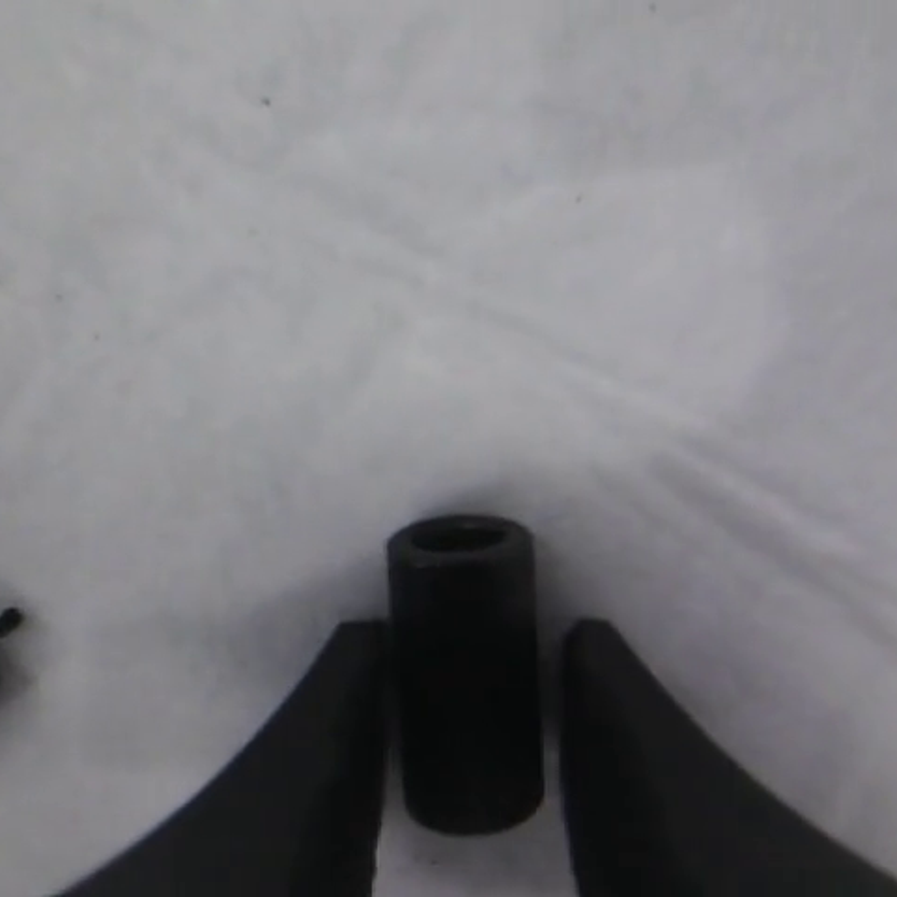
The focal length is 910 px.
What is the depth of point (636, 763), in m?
0.078
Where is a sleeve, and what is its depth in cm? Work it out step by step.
Position in the image: (466, 673)
Endpoints: (461, 514), (472, 833)
Size in the image = √((472 - 461)² + (833 - 514)²) = 319 px
True size ≈ 3.6 cm
Distance = focal length · true size / size in the image = 910 · 3.6 / 319 = 10.3 cm
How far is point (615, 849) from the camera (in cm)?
6.3
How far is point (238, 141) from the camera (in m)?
0.105
